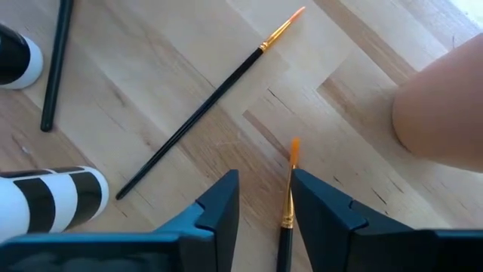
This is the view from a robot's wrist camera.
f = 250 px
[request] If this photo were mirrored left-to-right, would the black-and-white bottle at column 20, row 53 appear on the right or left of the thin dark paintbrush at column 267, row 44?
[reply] right
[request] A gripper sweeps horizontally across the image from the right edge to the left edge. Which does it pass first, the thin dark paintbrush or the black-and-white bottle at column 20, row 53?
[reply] the thin dark paintbrush
